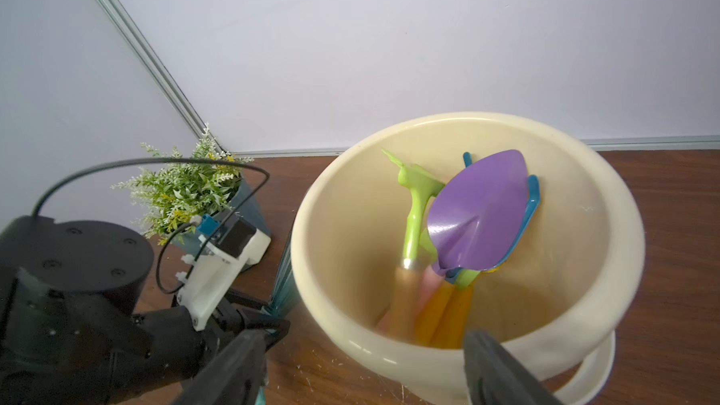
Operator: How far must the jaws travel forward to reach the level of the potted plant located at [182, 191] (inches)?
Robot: 10.1 inches
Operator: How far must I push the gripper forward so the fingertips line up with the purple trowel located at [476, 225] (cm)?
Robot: 13.4 centimetres
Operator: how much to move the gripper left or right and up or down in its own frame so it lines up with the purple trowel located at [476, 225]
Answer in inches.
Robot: 4.0 inches right; 1.6 inches down
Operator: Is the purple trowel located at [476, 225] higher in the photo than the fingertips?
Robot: yes
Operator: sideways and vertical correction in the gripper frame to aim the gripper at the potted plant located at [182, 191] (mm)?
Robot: 228 millimetres left; 71 millimetres down
